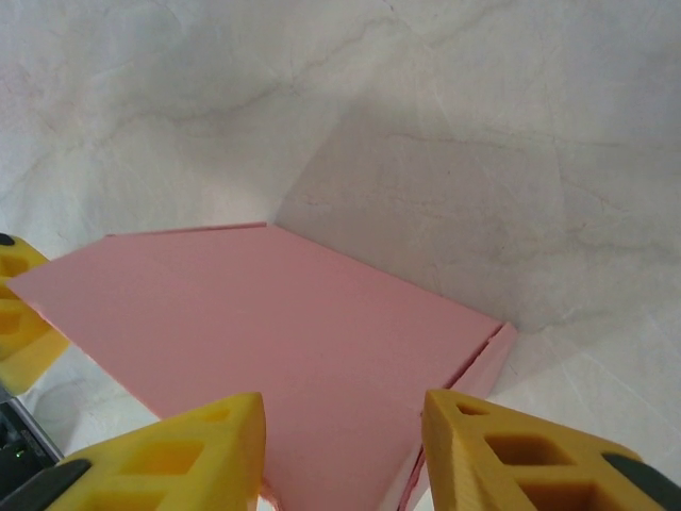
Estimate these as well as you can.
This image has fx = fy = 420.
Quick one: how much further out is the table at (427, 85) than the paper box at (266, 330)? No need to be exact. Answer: About 6 centimeters
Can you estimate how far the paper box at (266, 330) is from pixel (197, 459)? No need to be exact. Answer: About 8 centimeters
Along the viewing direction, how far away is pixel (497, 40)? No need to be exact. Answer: About 19 centimeters
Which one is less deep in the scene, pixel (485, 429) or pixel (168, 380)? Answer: Pixel (485, 429)
